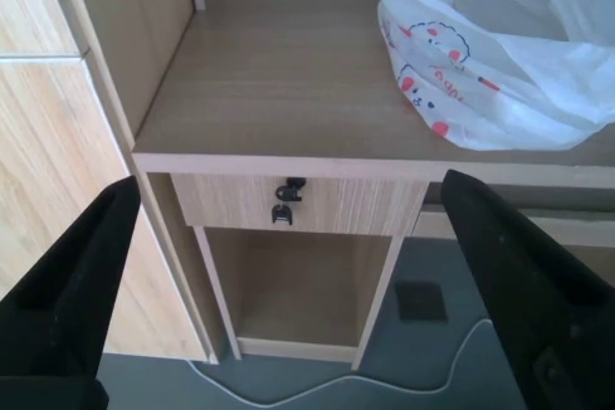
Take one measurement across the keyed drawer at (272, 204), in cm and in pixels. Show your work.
Physical size: about 28.8 cm
Edges: (180, 201), (419, 209)
Size in pixels = sqrt((419 - 180)^2 + (209 - 201)^2) = 239 px
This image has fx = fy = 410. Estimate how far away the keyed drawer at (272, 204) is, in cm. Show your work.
Distance from the camera = focal length * physical size / size in pixels = 410 * 28.8 / 239 = 49.4 cm
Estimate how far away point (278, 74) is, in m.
0.519
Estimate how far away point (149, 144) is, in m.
0.453
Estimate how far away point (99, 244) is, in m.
0.101
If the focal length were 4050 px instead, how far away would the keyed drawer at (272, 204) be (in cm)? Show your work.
Distance from the camera = focal length * physical size / size in pixels = 4050 * 28.8 / 239 = 488.0 cm
